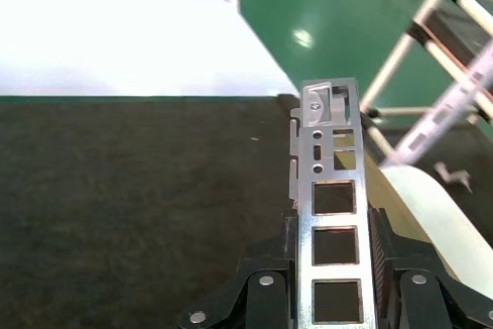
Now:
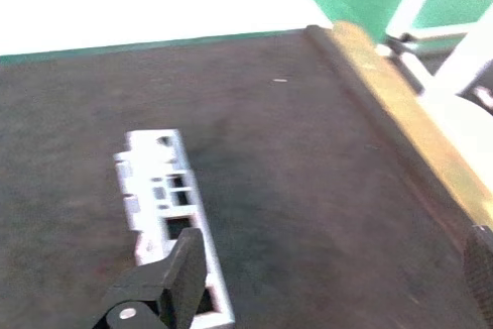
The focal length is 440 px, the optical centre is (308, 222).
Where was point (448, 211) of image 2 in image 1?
hidden
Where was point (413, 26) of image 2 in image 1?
[380, 105]
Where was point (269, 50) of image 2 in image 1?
[247, 113]
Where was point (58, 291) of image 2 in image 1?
[37, 305]
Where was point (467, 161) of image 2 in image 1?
[416, 222]
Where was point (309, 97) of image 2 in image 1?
[279, 155]
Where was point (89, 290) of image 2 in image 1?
[65, 306]
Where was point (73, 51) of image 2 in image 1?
[71, 99]
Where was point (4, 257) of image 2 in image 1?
out of view
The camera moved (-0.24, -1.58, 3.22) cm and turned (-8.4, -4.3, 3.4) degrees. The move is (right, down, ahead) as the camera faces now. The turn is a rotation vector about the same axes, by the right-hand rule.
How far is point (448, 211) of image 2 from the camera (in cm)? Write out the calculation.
In image 1: hidden, so can't triangulate
Estimated depth: about 32.4 cm
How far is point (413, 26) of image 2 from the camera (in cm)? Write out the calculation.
In image 1: (380, 105)
Lens distortion: small
With the camera's turn undone = (380, 105) rotated by (8.4, 4.3, -3.4) degrees = (410, 25)
Parallax in x = 410 - 413 = -3 px, too small to triangulate
Estimated depth: about 108.9 cm
